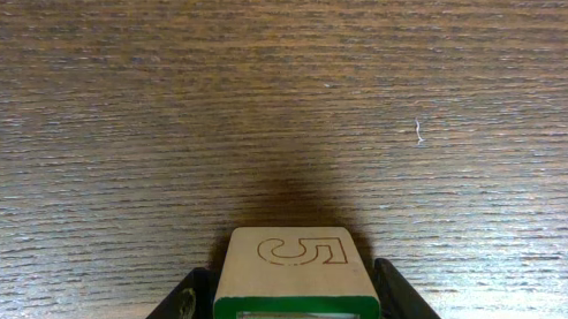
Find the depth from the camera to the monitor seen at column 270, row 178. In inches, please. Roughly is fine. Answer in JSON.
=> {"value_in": null}
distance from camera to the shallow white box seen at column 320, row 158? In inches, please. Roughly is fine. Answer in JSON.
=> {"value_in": null}
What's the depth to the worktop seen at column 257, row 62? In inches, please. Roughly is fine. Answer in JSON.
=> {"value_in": 3}
